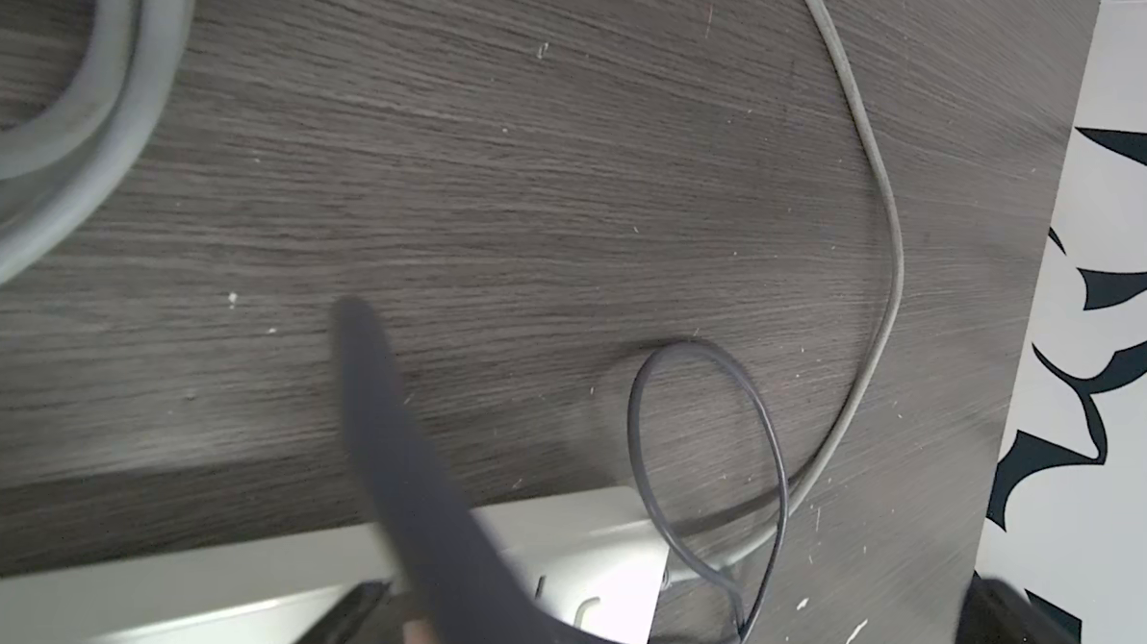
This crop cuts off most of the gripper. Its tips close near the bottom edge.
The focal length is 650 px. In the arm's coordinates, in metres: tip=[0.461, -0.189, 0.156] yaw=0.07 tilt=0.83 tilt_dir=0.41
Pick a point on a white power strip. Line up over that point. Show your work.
White power strip: at (165, 630)
Where the gripper would land: (341, 373)
Error right in the picture ≈ -0.049 m
Error up in the picture ≈ -0.035 m
Picture right, in the arm's axes = (cos(yaw), sin(yaw)) = (cos(0.07), sin(0.07)) = (0.998, 0.070)
Picture up, in the arm's axes = (-sin(yaw), cos(yaw)) = (-0.070, 0.998)
Move = error right × picture right + error up × picture up = -0.049 × (0.998, 0.070) + (-0.035) × (-0.070, 0.998) = (-0.046, -0.038) m
Target = tip + move = (0.461, -0.189) + (-0.046, -0.038) = (0.415, -0.227) m
Distance to move = √((-0.046)² + (-0.038)²) = 0.060 m
Lined up before moving (within 0.02 m)? 0.060 ≥ 0.02, so no
